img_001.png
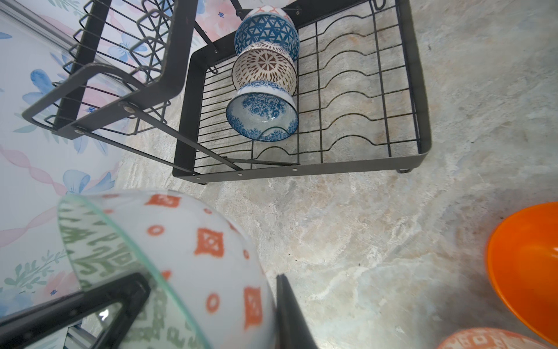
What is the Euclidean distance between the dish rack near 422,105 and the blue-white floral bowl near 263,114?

It's about 234 millimeters.

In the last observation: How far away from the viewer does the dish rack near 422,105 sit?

It's 226 millimeters away.

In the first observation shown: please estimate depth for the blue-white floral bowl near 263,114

It's 364 millimeters away.

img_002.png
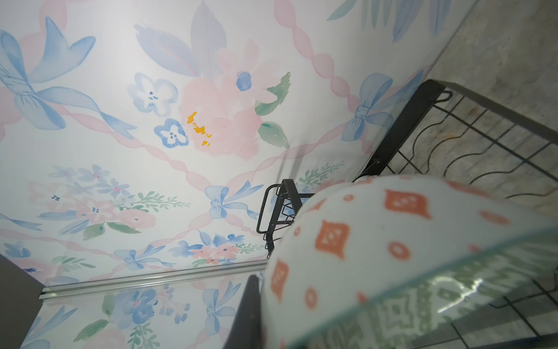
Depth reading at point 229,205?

559 millimeters from the camera.

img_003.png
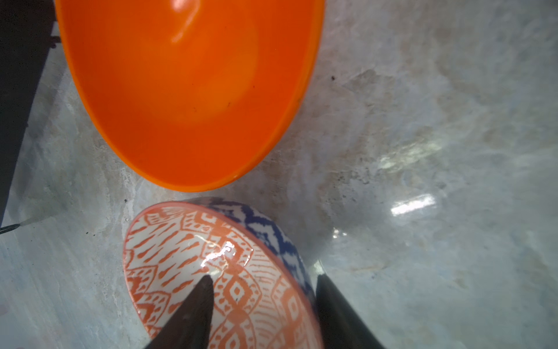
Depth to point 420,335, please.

Somewhere near 116 millimeters.

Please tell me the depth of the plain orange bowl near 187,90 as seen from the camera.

The plain orange bowl near 187,90 sits about 114 millimeters away.

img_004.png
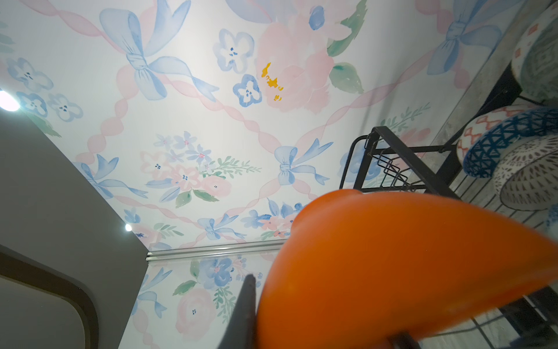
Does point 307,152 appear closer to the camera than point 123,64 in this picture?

No

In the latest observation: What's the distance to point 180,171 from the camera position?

Roughly 551 millimeters.

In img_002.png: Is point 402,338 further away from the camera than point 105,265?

No

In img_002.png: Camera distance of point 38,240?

The depth is 522 millimeters.

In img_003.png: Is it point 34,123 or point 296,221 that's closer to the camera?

Point 296,221 is closest.

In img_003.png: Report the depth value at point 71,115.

About 192 millimeters from the camera.

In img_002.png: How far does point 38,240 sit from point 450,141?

Roughly 945 millimeters.

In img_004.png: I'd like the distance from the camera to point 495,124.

271 millimeters or so.

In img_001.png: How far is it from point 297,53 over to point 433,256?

I get 349 millimeters.

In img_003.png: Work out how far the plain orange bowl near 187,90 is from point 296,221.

I get 101 millimeters.

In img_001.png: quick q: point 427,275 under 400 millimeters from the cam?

Yes

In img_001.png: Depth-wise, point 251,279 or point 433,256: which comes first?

Point 251,279 sits closer.

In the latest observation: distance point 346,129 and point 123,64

Straight line: 487 millimeters.

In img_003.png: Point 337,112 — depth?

103 millimeters from the camera.

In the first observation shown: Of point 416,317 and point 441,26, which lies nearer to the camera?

Point 416,317 sits closer.

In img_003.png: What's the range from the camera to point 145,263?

The depth is 116 millimeters.

